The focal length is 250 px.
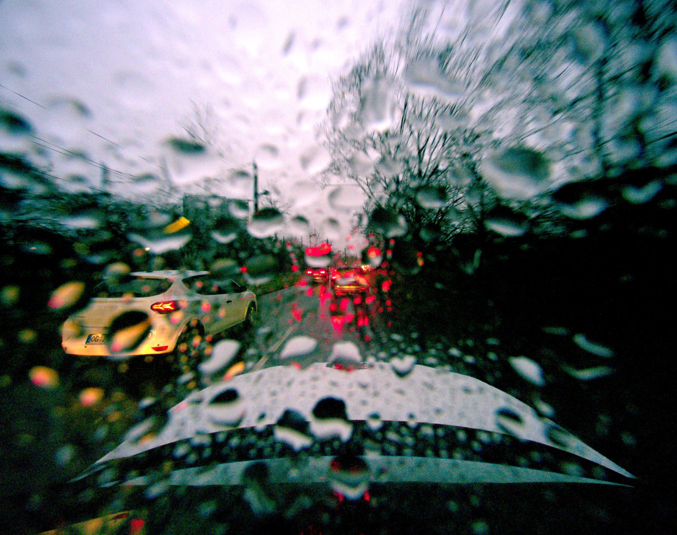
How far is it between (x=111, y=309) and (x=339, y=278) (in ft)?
28.3

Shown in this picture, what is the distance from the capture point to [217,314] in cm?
499

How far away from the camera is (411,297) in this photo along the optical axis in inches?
398

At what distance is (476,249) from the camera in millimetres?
13253

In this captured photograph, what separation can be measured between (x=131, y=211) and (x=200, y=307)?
36.4m

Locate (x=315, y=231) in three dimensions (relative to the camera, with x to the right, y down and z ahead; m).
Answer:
(-4.47, -5.54, 41.30)

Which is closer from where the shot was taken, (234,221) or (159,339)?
(159,339)

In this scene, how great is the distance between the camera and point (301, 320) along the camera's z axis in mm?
7520

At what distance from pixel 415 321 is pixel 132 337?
6.01 metres

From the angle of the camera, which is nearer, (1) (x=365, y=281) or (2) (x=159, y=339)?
(2) (x=159, y=339)

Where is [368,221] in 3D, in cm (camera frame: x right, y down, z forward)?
(282, -494, 2861)

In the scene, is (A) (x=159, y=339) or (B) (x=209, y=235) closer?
(A) (x=159, y=339)

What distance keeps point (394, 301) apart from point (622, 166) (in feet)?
24.3

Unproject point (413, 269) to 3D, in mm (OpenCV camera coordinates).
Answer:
(4753, 220, 17052)

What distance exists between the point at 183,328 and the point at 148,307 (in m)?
0.72

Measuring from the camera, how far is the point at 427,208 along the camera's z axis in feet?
70.9

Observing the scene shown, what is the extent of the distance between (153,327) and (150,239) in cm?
3677

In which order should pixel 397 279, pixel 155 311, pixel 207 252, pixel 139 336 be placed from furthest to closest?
pixel 397 279
pixel 207 252
pixel 155 311
pixel 139 336

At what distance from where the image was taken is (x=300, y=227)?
31.5m

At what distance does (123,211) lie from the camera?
30499 millimetres

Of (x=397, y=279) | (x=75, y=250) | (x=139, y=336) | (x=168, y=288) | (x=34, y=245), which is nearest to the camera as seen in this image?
(x=139, y=336)

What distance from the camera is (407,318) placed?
7.45 m

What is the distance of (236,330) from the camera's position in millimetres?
5646
